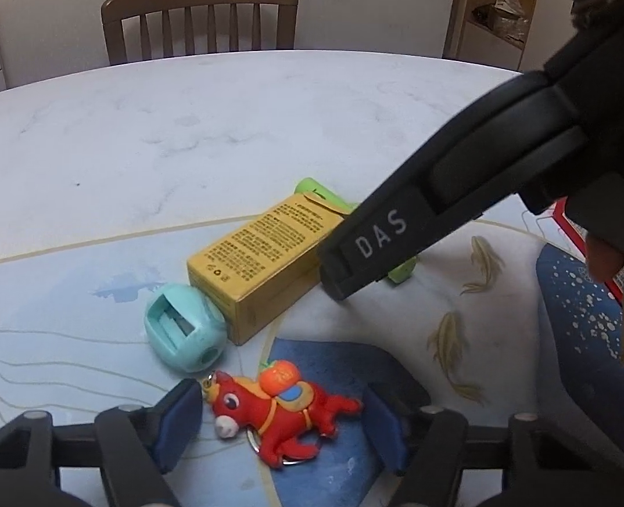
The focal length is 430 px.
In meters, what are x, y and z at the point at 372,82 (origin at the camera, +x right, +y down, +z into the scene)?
(0.064, -0.178, 0.422)

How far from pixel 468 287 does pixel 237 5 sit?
96.8cm

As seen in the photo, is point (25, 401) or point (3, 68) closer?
point (25, 401)

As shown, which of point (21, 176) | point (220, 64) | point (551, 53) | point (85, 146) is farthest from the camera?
point (551, 53)

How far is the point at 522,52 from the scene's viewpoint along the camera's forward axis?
2.254 metres

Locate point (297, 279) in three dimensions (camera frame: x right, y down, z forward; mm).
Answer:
(-7, 11, 191)

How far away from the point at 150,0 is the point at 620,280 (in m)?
0.988

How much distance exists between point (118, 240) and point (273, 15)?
928 mm

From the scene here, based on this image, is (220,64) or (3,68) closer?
(220,64)

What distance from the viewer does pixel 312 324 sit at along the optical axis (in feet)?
0.638

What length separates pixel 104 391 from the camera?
0.158m

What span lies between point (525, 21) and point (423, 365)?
279.7 cm

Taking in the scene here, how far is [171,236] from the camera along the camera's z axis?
228 mm

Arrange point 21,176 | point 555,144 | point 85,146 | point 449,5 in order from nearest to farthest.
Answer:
point 555,144 < point 21,176 < point 85,146 < point 449,5

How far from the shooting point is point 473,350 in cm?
19.1

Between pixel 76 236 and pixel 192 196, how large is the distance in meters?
0.074

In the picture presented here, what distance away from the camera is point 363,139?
32.7 cm

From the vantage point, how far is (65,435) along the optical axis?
0.080m

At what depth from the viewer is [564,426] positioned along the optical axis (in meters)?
0.163

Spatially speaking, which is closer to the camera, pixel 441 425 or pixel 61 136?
pixel 441 425

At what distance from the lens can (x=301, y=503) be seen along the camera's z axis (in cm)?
13.5

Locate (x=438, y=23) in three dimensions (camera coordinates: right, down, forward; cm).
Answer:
(40.3, -72.9, 119.0)

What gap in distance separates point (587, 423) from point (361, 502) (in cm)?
11.8
